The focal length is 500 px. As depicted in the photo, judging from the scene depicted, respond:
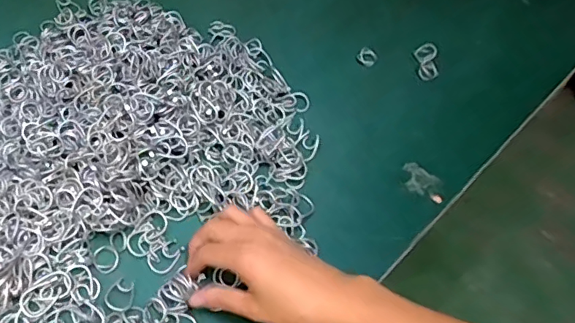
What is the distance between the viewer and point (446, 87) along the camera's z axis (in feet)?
1.944

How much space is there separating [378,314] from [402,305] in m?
0.022

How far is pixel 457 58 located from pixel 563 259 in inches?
38.55

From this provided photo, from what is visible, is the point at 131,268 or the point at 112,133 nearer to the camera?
the point at 131,268

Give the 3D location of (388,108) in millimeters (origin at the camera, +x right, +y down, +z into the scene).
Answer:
(105, -58, 564)

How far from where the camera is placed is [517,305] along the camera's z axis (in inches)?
56.01

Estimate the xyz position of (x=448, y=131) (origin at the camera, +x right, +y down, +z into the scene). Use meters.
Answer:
(0.163, -0.032, 0.558)

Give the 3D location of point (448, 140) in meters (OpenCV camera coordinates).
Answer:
(0.160, -0.022, 0.551)

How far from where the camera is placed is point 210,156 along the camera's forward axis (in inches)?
18.92

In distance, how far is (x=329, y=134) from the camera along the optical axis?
1.744ft

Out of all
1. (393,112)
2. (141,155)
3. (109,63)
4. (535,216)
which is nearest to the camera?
(141,155)

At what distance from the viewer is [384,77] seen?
1.907 feet

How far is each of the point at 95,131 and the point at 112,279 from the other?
0.144m

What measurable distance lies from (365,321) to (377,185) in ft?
0.583

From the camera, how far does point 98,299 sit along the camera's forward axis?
0.387 metres

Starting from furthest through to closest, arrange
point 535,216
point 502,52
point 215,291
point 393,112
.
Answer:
point 535,216
point 502,52
point 393,112
point 215,291

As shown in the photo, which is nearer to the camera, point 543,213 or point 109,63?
point 109,63

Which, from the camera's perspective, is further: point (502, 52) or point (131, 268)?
point (502, 52)

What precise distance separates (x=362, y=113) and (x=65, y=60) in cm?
32.4

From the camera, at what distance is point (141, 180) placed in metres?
0.431

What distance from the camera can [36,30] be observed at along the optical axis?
53.4 centimetres

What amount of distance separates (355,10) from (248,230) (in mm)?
360

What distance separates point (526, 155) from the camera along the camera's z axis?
4.944 feet
